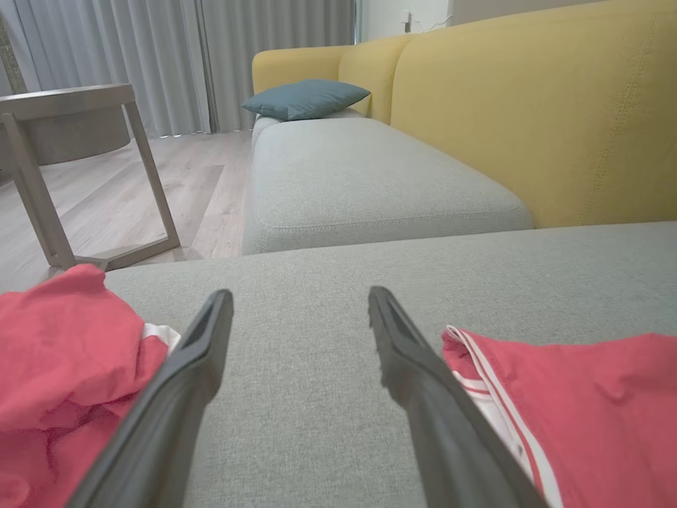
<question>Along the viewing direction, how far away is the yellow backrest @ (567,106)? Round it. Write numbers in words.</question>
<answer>Sixty-six centimetres.</answer>
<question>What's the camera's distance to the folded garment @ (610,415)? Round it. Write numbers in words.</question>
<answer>Twenty-one centimetres.</answer>
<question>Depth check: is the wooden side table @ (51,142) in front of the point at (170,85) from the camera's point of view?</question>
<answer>Yes.</answer>
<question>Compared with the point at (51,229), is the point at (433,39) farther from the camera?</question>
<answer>Yes.</answer>
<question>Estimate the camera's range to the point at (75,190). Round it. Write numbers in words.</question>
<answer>One hundred ninety centimetres.</answer>
